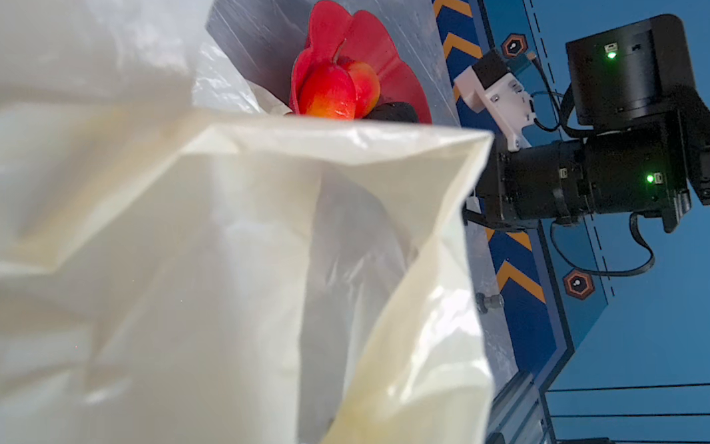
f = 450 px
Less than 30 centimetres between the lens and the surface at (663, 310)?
No.
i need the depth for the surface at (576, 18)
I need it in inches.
Approx. 28.6 inches.
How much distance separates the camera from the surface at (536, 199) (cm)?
Approx. 34.7 centimetres.
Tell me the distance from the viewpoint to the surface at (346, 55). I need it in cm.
Approx. 43.3 centimetres.
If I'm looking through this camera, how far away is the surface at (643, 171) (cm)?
Approx. 30.9 centimetres.
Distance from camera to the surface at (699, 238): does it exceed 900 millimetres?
No.
